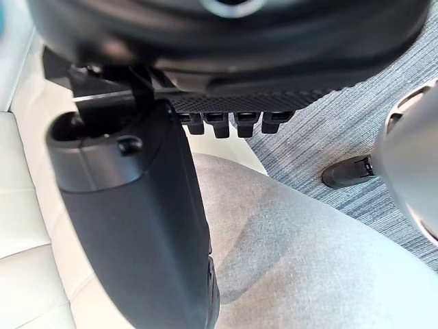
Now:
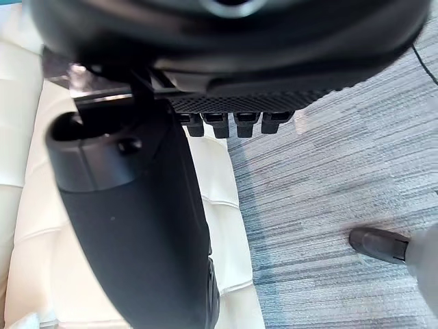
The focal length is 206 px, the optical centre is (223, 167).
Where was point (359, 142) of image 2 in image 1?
hidden
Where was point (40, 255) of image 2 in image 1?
hidden
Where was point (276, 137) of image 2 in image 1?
hidden
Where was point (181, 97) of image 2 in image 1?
on the gripper
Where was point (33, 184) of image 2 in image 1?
[66, 229]
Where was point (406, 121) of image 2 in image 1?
hidden
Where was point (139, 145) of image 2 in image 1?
on the gripper
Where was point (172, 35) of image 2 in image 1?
on the gripper
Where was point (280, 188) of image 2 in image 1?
[301, 139]
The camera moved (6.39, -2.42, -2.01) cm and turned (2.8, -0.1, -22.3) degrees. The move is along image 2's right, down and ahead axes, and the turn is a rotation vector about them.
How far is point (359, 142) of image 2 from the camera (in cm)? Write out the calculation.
Same point in image 1: hidden, so can't triangulate
Depth by eye ≈ 55.4 cm
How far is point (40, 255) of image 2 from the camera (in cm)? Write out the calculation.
Same point in image 1: hidden, so can't triangulate
Depth by eye ≈ 42.7 cm
